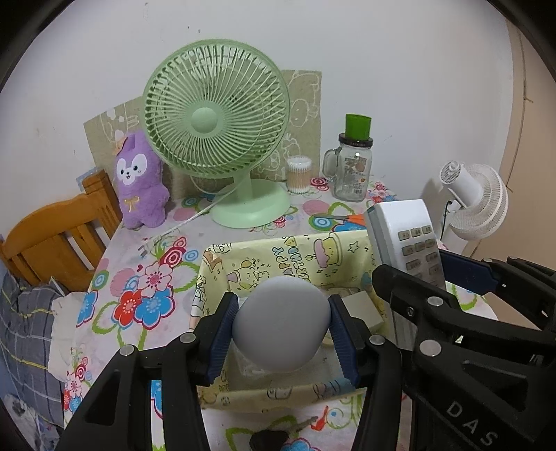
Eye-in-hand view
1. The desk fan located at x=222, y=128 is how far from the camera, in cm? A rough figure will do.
The desk fan located at x=222, y=128 sits about 24 centimetres away.
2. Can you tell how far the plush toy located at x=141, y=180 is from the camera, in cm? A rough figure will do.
I'd estimate 37 centimetres.
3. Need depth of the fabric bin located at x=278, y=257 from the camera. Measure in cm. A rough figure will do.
Looks like 23 centimetres.
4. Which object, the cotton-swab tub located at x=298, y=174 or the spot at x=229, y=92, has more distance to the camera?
The cotton-swab tub located at x=298, y=174, it's more distant.
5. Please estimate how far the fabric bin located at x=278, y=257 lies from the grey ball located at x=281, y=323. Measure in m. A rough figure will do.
Around 0.13 metres, point to point.
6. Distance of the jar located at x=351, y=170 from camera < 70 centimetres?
Yes
